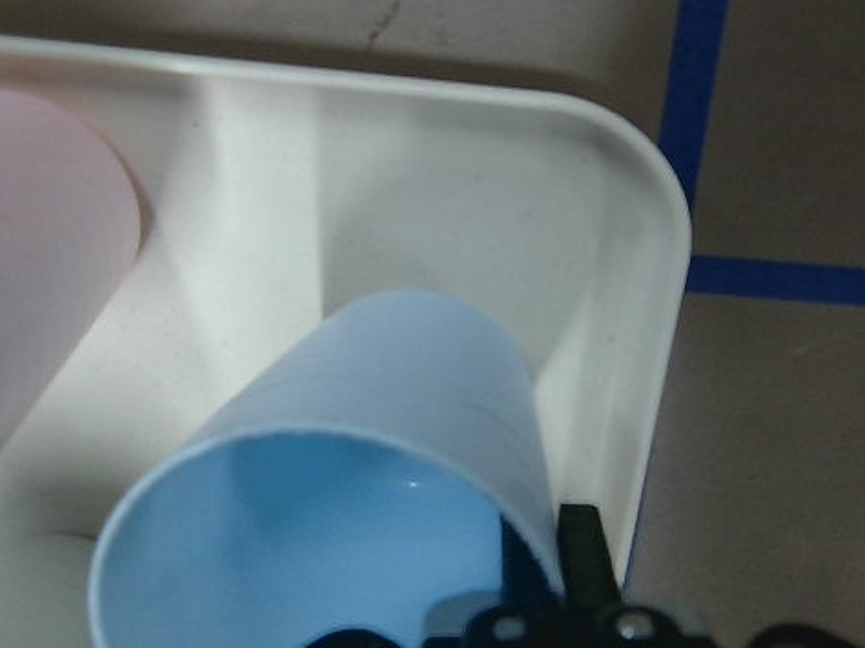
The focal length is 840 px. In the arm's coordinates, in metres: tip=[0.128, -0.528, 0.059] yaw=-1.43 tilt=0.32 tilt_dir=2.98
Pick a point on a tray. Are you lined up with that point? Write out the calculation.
Tray: at (303, 190)
Spot straight below the gripper: (564, 379)
Offset right in the picture ~ -0.063 m
Offset up in the picture ~ 0.049 m
Picture right, in the arm's axes = (cos(yaw), sin(yaw)) = (cos(-1.43), sin(-1.43)) = (0.140, -0.990)
Picture up, in the arm's axes = (-sin(yaw), cos(yaw)) = (0.990, 0.140)
Move = offset right * picture right + offset up * picture up = -0.063 * (0.140, -0.990) + 0.049 * (0.990, 0.140) = (0.040, 0.069) m
Goal = tip + move = (0.128, -0.528) + (0.040, 0.069) = (0.168, -0.459) m
Distance to move = sqrt(0.040**2 + 0.069**2) = 0.080 m
Lined up (within 0.02 m)? 0.080 >= 0.02, so no
